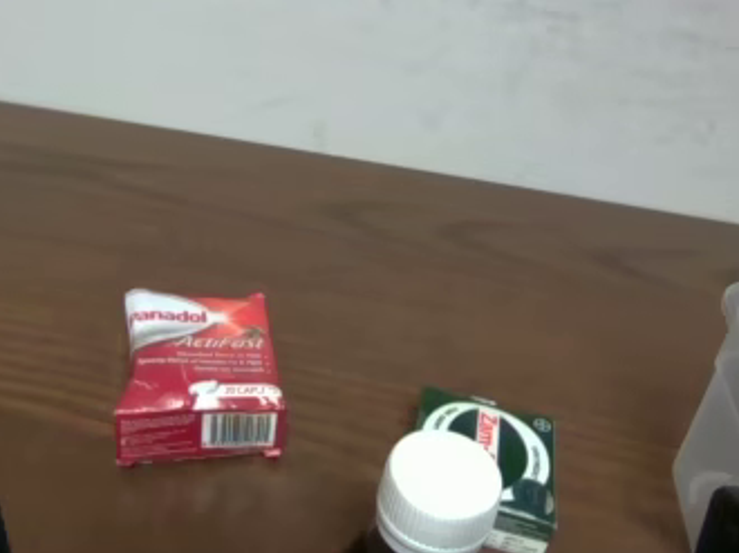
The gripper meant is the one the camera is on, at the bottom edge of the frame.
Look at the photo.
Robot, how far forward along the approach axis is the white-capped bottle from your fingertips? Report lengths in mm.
58 mm.
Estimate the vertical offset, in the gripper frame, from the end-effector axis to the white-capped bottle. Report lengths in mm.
Down 62 mm.
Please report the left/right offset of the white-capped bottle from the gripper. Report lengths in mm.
Right 24 mm.
